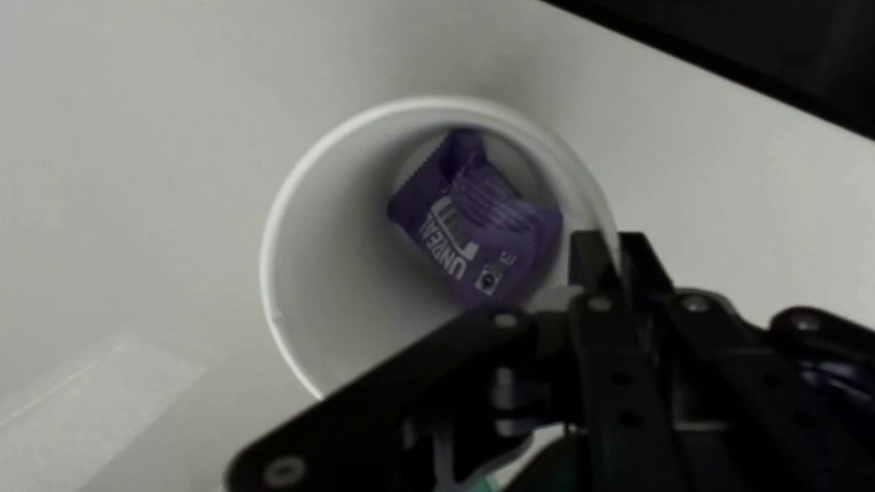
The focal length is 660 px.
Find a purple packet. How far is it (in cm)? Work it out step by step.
Location: (482, 223)
Edge pixels: (436, 268), (513, 187)
Apparent span = √((513 - 436)² + (268 - 187)²) = 112 px
Physical span ≈ 4.0 cm
Distance = focal length · physical span / apparent span = 660 · 4.0 / 112 = 23.6 cm
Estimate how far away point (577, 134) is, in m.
0.281
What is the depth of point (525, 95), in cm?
27.9
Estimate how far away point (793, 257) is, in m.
0.289
